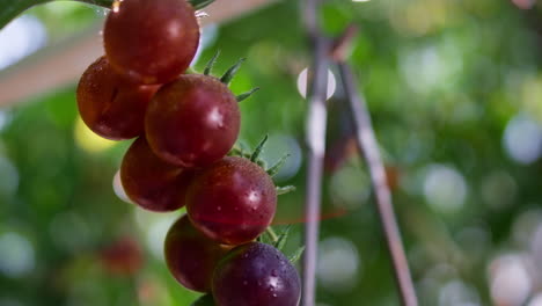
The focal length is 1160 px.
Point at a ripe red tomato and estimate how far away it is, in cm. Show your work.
Location: (192, 121)
Edge pixels: (151, 146), (234, 96)
Span in the image = √((234 − 151)² + (146 − 96)²) = 97 px
Actual span ≈ 2.9 cm
Distance = focal length × actual span ÷ span in the image = 1160 × 2.9 ÷ 97 = 34.7 cm
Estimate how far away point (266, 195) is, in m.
0.35
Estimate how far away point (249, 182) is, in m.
0.35
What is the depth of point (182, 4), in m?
0.35
